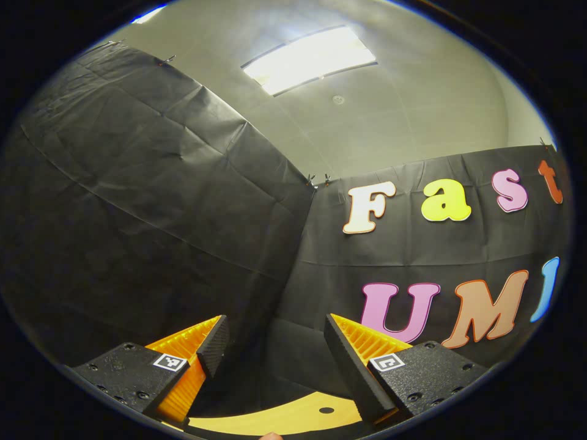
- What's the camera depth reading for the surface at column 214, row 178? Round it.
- 26 in.
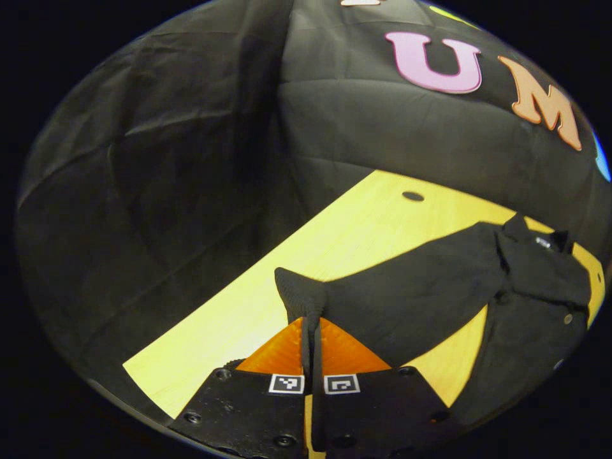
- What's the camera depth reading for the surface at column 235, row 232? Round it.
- 25 in.
